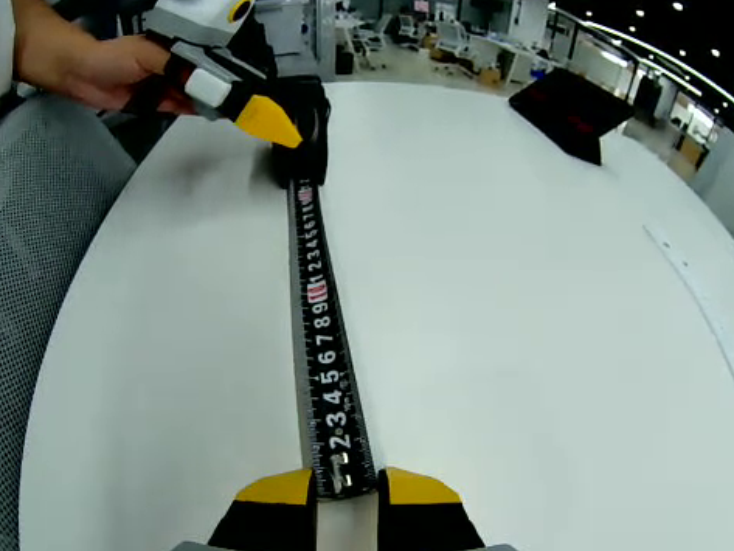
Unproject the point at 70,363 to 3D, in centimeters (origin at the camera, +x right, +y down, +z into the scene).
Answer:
(-18.9, 5.2, 14.0)

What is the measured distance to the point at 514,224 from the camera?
0.250 meters

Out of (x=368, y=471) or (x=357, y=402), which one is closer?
(x=368, y=471)

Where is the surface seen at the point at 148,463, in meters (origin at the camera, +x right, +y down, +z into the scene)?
(-0.106, 0.089, 0.113)

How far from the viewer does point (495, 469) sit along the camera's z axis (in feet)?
0.416

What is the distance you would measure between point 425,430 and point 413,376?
2.9cm

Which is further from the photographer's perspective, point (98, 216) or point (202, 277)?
point (98, 216)

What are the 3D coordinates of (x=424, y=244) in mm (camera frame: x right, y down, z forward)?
(40, -22, 226)

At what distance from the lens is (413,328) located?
0.178 m

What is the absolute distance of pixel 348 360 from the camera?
0.148 m

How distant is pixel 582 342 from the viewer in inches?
6.95

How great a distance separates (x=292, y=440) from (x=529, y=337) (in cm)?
14.5

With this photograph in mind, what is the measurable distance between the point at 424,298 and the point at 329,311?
0.059 meters

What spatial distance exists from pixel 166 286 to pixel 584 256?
12.52 inches

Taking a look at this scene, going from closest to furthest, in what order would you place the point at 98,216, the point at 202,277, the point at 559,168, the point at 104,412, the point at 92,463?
the point at 92,463, the point at 104,412, the point at 202,277, the point at 98,216, the point at 559,168

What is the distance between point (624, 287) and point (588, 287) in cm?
4.7

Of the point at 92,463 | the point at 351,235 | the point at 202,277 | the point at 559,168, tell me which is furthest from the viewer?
the point at 559,168

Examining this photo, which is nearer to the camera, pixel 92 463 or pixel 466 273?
pixel 92 463

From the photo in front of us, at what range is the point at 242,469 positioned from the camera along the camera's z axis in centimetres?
12.0

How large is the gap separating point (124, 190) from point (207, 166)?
10.1cm

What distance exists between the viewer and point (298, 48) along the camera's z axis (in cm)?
107.8

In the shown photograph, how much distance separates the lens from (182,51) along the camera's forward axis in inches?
6.86

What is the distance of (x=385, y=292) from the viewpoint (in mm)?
195
